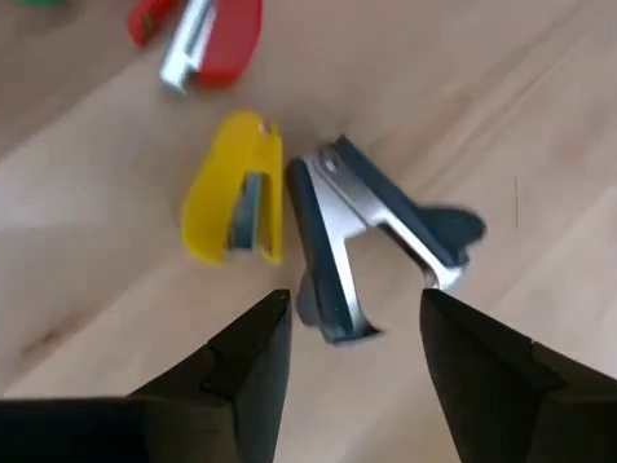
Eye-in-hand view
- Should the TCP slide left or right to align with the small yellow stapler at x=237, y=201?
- left
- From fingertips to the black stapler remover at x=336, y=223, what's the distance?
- 0.022 m
